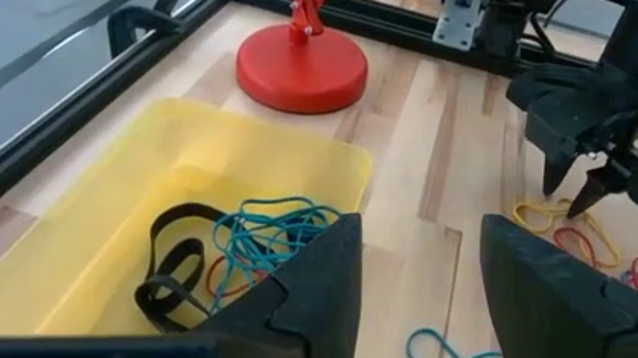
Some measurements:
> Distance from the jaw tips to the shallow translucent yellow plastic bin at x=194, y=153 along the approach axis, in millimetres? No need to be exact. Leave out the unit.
310
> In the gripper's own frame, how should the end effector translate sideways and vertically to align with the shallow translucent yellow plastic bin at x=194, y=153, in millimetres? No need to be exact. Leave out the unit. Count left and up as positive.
[+174, -96]
